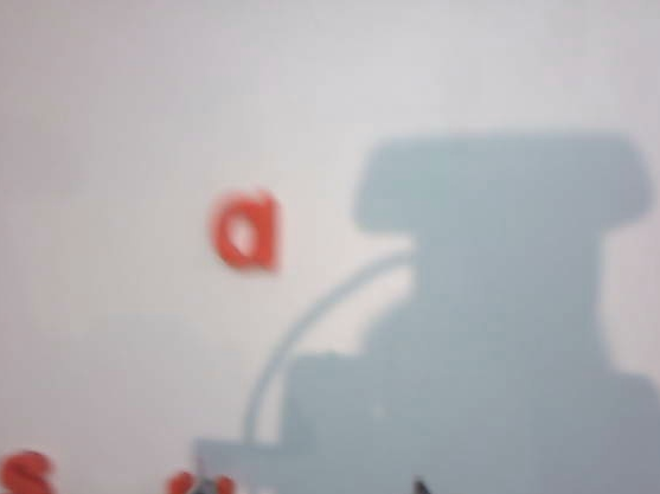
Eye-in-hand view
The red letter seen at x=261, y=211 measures 2.1 centimetres across.
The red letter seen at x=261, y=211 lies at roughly 17.3 centimetres from the camera.
